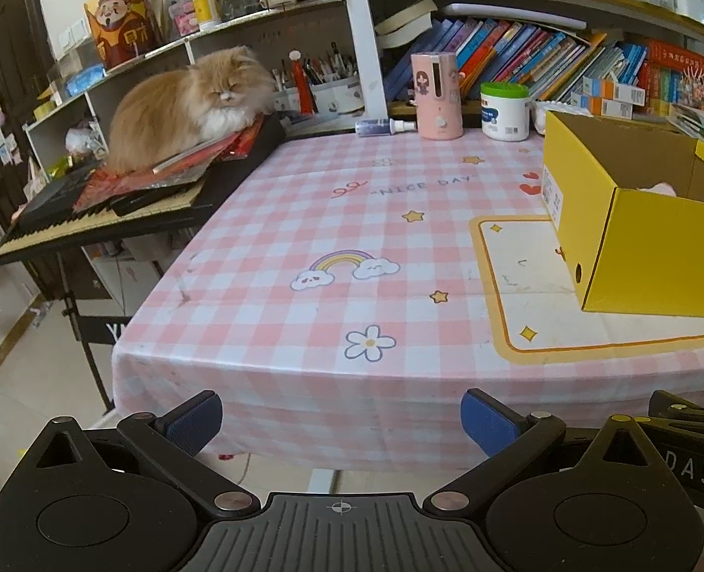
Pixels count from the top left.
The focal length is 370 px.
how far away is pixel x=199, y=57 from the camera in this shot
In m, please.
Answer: Roughly 0.756 metres
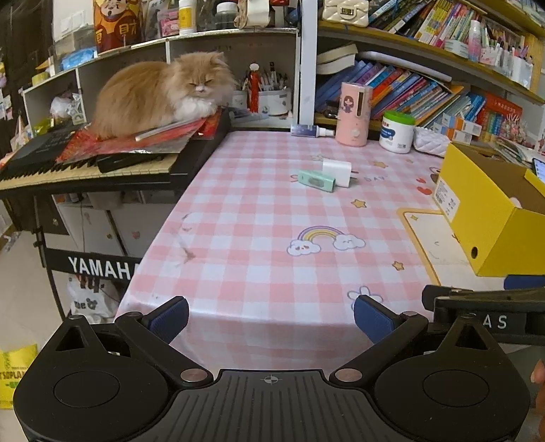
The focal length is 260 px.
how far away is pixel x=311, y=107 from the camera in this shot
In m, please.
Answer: Roughly 0.700 metres
